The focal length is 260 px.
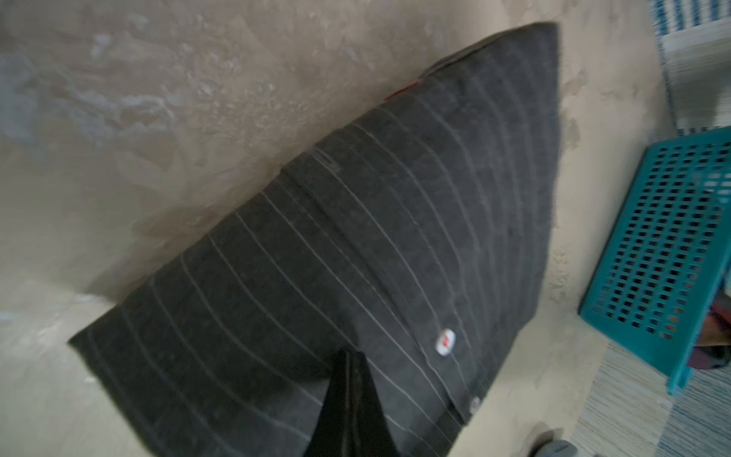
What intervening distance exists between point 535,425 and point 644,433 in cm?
30.2

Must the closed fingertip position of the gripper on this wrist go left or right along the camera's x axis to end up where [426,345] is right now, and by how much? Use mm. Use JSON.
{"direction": "right", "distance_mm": 34}

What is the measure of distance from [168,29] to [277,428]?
13.8cm

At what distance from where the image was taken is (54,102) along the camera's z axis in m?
0.084

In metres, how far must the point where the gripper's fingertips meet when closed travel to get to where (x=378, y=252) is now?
0.041

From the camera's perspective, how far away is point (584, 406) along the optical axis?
0.538 meters

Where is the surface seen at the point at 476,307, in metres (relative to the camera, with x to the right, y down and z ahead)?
(0.068, 0.043, 0.137)

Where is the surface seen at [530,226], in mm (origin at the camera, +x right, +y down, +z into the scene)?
(111, 3, 158)

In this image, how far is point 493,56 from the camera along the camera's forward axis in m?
0.114

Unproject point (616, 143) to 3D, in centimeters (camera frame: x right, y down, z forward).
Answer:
(35.2, -9.5, 33.7)

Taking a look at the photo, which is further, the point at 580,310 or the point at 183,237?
the point at 580,310

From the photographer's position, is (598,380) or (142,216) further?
(598,380)

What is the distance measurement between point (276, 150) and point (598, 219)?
1.492 ft

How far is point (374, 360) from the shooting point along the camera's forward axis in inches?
3.89

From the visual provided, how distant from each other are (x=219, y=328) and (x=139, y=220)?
0.054m

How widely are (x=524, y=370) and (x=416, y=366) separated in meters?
0.323

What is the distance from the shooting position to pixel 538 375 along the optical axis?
36.6cm

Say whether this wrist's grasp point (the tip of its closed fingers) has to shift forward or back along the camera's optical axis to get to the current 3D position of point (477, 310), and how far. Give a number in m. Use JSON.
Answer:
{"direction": "forward", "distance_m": 0.045}

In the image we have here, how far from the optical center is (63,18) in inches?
3.20

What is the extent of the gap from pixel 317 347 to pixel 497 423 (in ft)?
1.200

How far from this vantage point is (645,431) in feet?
1.624

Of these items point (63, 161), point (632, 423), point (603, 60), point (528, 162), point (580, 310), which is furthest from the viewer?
point (632, 423)

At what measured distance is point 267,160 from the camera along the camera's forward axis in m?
0.121

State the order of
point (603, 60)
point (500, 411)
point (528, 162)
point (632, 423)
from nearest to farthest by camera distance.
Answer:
point (528, 162)
point (603, 60)
point (500, 411)
point (632, 423)

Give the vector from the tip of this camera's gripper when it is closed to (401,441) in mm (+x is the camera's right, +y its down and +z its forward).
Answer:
(26, 52, 34)

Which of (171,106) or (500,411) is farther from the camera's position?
(500,411)

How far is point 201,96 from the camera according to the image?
0.103m
